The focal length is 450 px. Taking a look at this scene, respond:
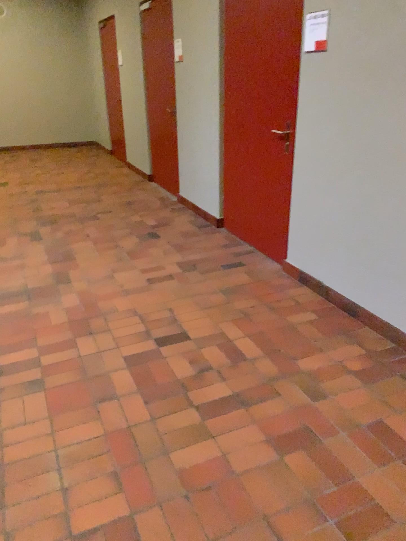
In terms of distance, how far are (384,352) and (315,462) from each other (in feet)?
2.98

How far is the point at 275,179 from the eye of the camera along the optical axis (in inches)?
133

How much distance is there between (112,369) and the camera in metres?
2.29

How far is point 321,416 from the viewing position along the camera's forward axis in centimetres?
196

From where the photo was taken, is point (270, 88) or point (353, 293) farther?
point (270, 88)

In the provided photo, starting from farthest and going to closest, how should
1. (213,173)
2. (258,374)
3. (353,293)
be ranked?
(213,173), (353,293), (258,374)

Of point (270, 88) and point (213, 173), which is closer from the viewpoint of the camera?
point (270, 88)

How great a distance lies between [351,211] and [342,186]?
0.53 feet

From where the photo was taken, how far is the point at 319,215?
292 cm

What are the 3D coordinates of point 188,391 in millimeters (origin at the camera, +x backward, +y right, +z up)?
(-2135, -66, -601)

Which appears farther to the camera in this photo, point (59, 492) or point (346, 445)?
point (346, 445)

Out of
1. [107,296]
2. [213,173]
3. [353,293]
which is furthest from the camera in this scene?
[213,173]

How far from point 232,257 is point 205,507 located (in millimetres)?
2282

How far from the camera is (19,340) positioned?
8.38ft

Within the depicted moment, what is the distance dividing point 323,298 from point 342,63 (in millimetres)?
1412

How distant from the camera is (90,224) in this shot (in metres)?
4.52

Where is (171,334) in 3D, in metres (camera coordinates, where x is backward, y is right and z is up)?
(-2.61, -0.18, -0.40)

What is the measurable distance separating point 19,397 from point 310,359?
1454 millimetres

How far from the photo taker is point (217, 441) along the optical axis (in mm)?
1837

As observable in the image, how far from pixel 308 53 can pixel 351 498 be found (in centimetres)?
241

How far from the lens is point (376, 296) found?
2.56 m

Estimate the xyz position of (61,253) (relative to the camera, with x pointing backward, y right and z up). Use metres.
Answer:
(-3.80, -1.19, 0.09)

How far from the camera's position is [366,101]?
2.38 meters
